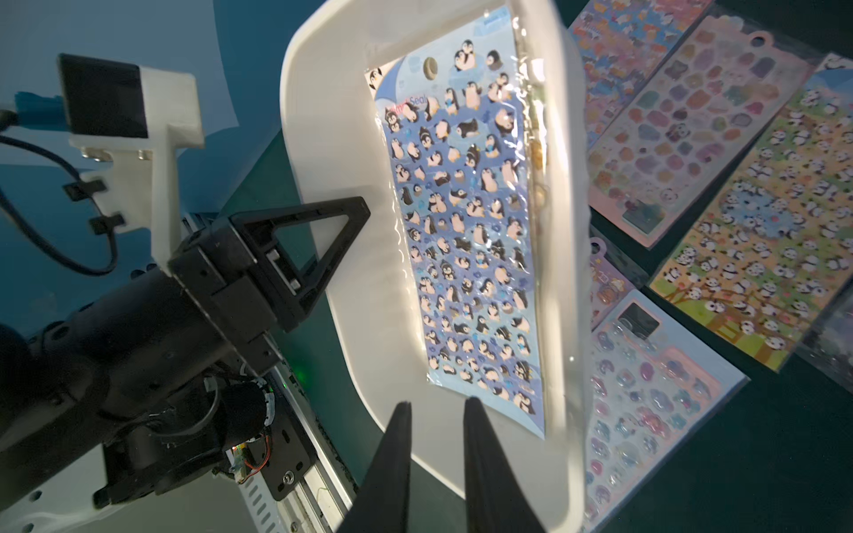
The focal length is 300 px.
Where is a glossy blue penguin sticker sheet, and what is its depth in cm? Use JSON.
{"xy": [448, 104], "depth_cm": 16.4}
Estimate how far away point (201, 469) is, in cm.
28.3
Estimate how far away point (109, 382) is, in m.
0.134
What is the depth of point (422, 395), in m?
0.228
